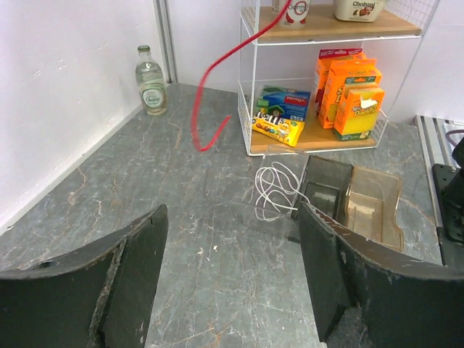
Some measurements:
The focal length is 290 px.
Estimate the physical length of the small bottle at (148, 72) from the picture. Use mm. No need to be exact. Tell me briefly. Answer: Somewhere around 166 millimetres.
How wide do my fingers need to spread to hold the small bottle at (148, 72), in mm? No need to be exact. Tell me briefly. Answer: Looks like 64 millimetres.
